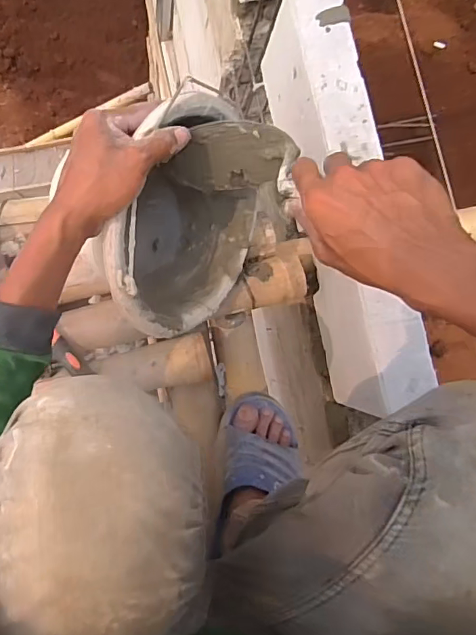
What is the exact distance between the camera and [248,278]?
662mm

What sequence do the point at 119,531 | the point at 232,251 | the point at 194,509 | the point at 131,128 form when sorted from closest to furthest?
the point at 119,531, the point at 194,509, the point at 131,128, the point at 232,251

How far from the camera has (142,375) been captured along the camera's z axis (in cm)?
62.3

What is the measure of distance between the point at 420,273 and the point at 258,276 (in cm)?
33.4

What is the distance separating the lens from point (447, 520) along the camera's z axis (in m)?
0.31

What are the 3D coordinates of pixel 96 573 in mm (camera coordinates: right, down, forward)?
(-76, 133, 251)

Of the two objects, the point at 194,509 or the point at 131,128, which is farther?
the point at 131,128

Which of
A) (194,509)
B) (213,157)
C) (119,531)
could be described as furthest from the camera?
(213,157)

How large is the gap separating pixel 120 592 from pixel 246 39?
966 mm

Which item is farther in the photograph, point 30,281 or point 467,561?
point 30,281

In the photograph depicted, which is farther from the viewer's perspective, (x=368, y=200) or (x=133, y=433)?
(x=368, y=200)

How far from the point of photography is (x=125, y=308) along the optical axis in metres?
0.45

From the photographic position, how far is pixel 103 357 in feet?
2.07

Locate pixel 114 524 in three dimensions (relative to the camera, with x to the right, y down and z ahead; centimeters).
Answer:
(-6.6, 10.5, 24.4)

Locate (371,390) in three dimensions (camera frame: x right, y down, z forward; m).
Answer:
(0.170, 0.094, 0.676)

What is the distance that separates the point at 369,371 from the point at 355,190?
36.4cm

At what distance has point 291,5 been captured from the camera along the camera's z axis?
0.65 metres

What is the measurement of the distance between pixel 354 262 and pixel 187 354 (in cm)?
32.8

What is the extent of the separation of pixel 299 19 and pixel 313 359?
0.54 metres

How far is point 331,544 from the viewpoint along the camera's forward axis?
38.2 cm

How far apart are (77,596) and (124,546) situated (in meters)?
0.04

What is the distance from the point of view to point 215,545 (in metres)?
0.62

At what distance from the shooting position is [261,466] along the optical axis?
661 millimetres
